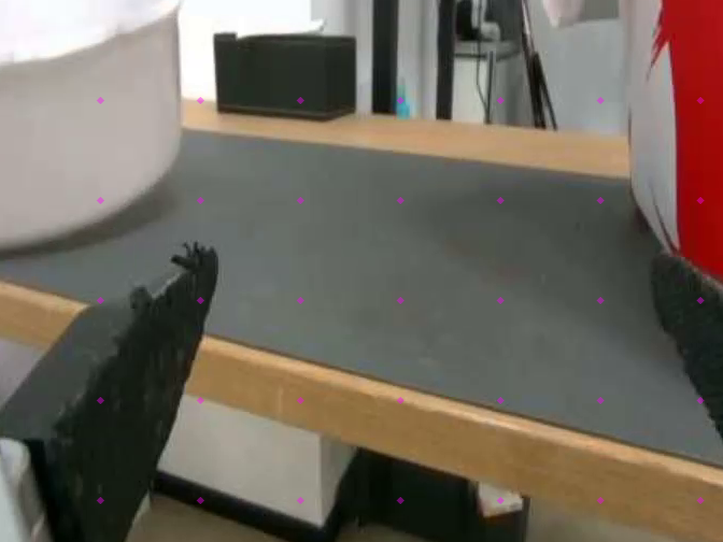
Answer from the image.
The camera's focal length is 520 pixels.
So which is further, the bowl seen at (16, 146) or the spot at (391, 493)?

spot at (391, 493)

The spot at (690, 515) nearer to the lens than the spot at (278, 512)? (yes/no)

Yes.

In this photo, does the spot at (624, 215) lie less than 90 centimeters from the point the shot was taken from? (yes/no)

Yes.

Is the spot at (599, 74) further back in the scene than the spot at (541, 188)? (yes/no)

Yes.

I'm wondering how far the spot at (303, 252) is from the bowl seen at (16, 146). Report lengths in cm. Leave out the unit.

19.0

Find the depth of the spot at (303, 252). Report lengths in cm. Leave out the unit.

35.1

